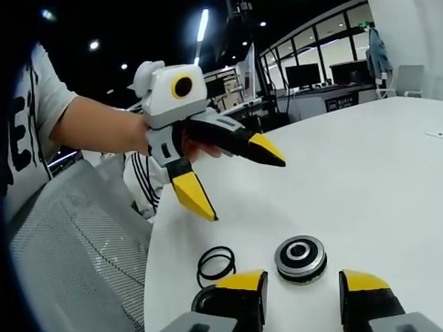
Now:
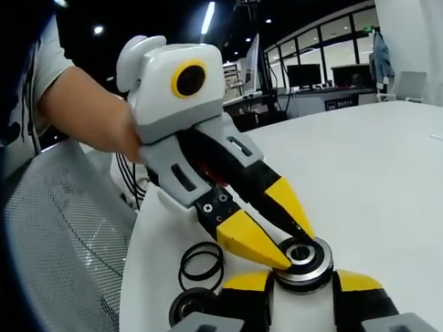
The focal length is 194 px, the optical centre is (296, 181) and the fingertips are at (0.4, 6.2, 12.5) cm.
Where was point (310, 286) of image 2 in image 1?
[307, 277]
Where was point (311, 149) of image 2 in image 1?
[310, 154]
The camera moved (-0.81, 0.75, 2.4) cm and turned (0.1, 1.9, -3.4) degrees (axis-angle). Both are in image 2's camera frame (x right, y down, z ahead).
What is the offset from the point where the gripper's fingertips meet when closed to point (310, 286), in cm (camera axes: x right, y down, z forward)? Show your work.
Same point in image 1: (307, 277)
Lens distortion: too large to triangulate
Depth by eye ≈ 11.1 cm
Right of the camera ≈ 0.9 cm
Down from the camera ≈ 6.8 cm
From the fingertips = (right, down, depth) - fingertips = (0.9, 6.8, 11.1) - (0.4, 6.2, 12.5) = (0.5, 0.6, -1.4) cm
Between the fingers? yes
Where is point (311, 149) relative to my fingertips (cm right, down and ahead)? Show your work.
Same point in image 1: (310, 154)
Lens distortion: small
With the camera's turn undone = (310, 154) rotated by (-0.1, -1.9, 3.4) degrees = (305, 155)
Disparity in x = 305 - 311 = -6 px, too small to triangulate
Depth by eye ≈ 35.9 cm
Right of the camera ≈ 2.7 cm
Down from the camera ≈ -6.1 cm
From the fingertips = (right, down, depth) - fingertips = (2.7, -6.1, 35.9) - (0.4, 6.2, 12.5) = (2.3, -12.3, 23.4) cm
Between the fingers? no
